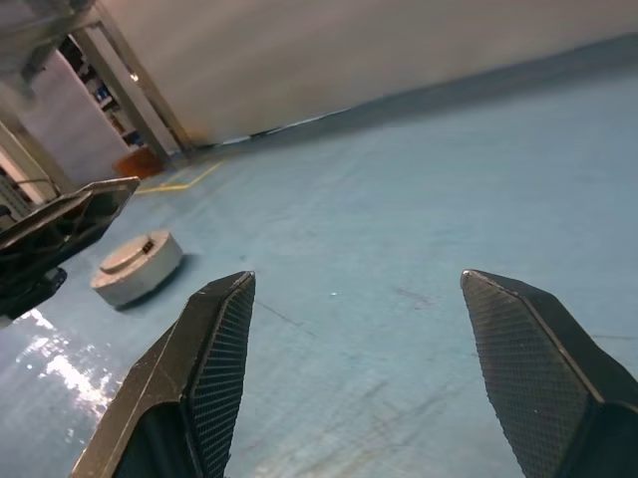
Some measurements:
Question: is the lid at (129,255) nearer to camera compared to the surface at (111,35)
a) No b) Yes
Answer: b

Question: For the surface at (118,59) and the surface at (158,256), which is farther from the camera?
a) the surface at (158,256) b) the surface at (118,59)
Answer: b

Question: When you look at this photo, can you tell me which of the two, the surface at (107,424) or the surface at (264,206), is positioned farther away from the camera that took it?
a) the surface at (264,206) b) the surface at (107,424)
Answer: a

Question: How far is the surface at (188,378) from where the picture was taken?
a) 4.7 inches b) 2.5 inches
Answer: b

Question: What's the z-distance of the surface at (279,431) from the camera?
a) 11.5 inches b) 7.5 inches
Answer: b

